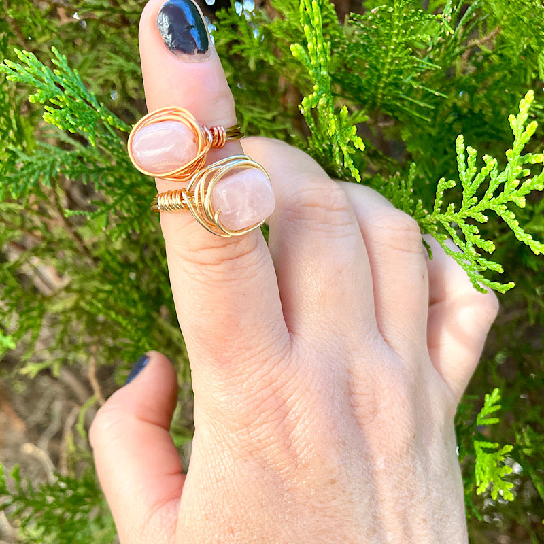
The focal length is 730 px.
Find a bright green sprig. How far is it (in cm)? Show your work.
Pixel: (491, 454)
Edges: (487, 394), (494, 499)
Size in the image = sqrt((494 - 487)^2 + (499 - 394)^2) = 105 px
Physical size: about 2.8 cm
Depth = focal length * physical size / size in the image = 730 * 2.8 / 105 = 19.5 cm
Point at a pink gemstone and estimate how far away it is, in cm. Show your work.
Pixel: (164, 146)
Edges: (132, 151), (195, 141)
Size in the image = sqrt((195 - 132)^2 + (151 - 141)^2) = 64 px
Physical size: about 1.4 cm
Depth = focal length * physical size / size in the image = 730 * 1.4 / 64 = 16.0 cm
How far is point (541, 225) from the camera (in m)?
0.210
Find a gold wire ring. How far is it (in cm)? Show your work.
Pixel: (202, 196)
Edges: (154, 211), (262, 167)
Size in the image = sqrt((262 - 154)^2 + (211 - 167)^2) = 117 px
Physical size: about 2.6 cm
Depth = focal length * physical size / size in the image = 730 * 2.6 / 117 = 16.2 cm
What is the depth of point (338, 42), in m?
0.194
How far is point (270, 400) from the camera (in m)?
0.184
